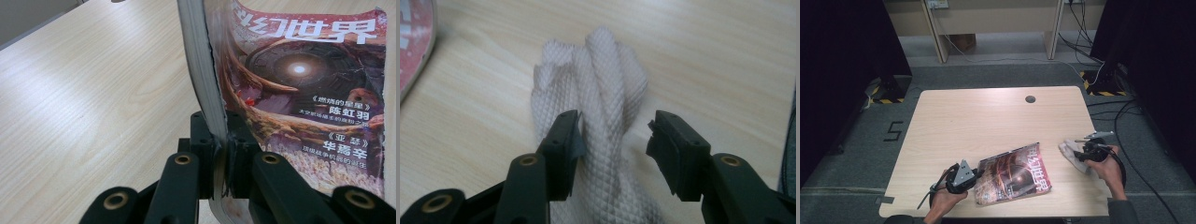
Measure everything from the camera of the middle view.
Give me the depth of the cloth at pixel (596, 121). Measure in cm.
The depth is 9.4 cm.
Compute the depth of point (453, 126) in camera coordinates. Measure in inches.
I'd say 5.2 in.
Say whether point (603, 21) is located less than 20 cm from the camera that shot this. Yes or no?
yes
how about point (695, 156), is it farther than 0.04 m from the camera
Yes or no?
yes
